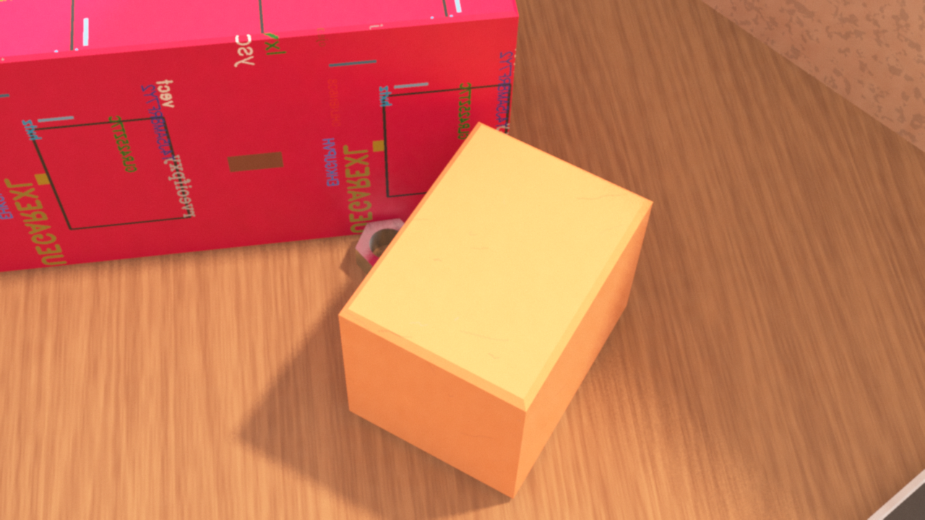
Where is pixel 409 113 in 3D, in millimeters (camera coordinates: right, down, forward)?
(-11, -30, 265)

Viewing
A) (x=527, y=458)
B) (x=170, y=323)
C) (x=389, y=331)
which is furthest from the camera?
(x=170, y=323)

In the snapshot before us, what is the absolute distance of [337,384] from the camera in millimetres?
279

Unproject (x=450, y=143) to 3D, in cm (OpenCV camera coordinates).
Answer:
(-0.3, -2.5, 27.5)

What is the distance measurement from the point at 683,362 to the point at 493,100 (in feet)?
0.24

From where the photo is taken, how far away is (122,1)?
0.24 m

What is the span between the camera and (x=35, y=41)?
238 millimetres

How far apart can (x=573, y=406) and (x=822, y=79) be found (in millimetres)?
115

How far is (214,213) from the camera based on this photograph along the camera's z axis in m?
0.28

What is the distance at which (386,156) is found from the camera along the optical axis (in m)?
0.28

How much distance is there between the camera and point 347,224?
29.5cm

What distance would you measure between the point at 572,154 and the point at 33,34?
0.13 metres

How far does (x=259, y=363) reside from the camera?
28.1 cm

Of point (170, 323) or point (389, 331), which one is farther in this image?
point (170, 323)

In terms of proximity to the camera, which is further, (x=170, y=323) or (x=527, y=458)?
(x=170, y=323)

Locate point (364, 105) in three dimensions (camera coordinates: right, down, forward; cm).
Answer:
(-2.0, -3.1, 26.1)

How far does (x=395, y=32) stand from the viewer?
244mm

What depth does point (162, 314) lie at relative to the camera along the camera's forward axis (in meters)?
0.29

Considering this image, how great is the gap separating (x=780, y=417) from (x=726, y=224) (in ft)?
0.17

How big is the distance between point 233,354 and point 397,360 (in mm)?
55

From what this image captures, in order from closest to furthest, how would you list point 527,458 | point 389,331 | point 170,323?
point 389,331, point 527,458, point 170,323

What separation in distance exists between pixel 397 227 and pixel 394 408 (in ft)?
0.16

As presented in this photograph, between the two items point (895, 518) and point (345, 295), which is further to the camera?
point (345, 295)
